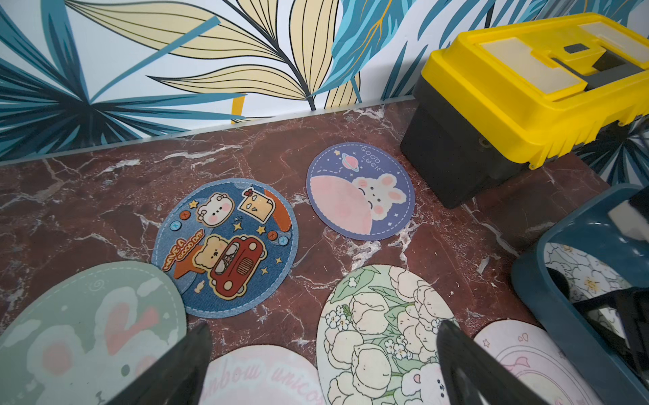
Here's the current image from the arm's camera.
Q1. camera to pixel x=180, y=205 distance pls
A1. around 32.0cm

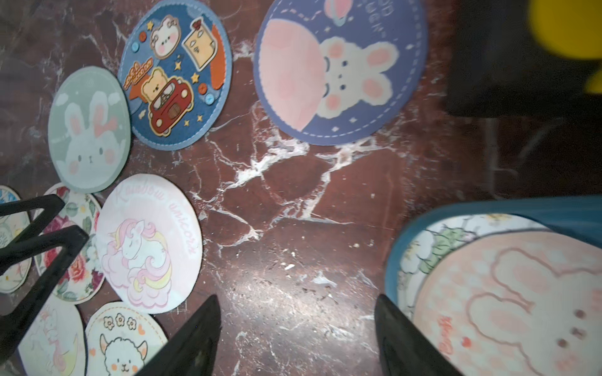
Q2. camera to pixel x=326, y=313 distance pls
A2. around 22.8cm

